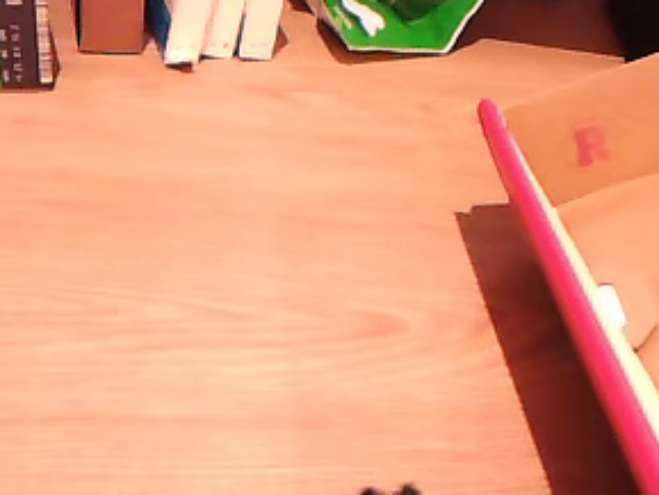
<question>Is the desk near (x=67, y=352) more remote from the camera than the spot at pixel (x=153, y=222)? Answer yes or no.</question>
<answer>No.</answer>
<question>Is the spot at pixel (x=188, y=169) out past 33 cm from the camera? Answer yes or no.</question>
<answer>Yes.</answer>
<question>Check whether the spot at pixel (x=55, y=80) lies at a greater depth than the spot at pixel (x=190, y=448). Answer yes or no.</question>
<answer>Yes.</answer>
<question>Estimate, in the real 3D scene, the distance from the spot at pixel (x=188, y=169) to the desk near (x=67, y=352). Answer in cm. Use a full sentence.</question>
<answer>The vector from the spot at pixel (x=188, y=169) to the desk near (x=67, y=352) has a length of 11.7 cm.</answer>
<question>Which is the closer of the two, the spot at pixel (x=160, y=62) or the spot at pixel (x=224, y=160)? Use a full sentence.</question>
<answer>Between the spot at pixel (x=160, y=62) and the spot at pixel (x=224, y=160), the one closer to the camera is the spot at pixel (x=224, y=160).</answer>
